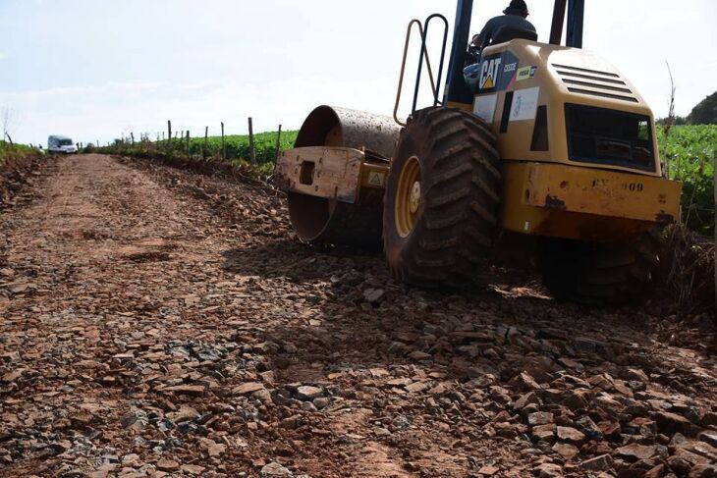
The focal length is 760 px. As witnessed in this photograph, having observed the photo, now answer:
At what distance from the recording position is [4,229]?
388 inches

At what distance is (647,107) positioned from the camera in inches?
229

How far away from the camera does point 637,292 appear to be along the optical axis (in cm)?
640

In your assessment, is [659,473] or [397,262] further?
[397,262]

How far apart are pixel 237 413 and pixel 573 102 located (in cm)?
348

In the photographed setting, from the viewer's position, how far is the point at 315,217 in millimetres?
9805

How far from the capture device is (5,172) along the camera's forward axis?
70.2 ft

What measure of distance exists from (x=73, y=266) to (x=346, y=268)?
256 cm

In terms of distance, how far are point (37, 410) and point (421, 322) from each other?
2.56 meters

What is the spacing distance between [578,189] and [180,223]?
6.46 m

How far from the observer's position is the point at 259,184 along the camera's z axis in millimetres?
17891

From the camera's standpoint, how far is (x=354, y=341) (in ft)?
16.0

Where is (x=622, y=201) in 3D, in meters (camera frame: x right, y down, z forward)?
(1.89, -0.27, 5.46)

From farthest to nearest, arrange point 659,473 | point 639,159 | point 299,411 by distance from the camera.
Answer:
point 639,159 → point 299,411 → point 659,473

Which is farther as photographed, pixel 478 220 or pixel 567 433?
pixel 478 220

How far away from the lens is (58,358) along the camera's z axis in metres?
4.30

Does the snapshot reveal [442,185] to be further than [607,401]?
Yes

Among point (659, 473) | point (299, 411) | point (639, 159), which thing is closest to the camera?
point (659, 473)

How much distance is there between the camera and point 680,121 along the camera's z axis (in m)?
41.3

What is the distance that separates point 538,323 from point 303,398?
2.48m

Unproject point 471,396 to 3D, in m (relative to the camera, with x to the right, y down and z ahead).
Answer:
(0.58, 0.80, 3.89)

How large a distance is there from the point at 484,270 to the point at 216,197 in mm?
6502

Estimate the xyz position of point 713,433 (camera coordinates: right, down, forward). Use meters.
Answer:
(1.62, 0.89, 3.49)
